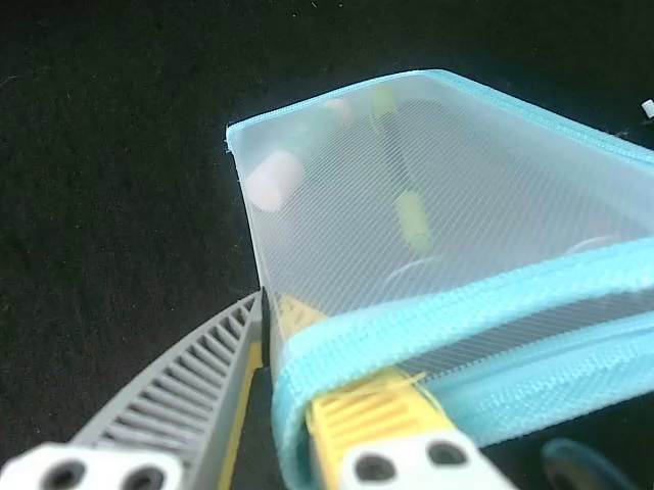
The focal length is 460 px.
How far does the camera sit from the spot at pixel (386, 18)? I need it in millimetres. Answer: About 276 mm.
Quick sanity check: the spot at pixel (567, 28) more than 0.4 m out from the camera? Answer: No.
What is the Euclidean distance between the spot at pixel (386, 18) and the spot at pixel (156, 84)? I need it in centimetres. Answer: They're about 14.3 cm apart.
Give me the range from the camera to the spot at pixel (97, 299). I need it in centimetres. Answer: About 27.6 cm from the camera.
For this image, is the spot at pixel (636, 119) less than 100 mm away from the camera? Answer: No.
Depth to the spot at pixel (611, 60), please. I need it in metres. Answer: I'd estimate 0.266 m.
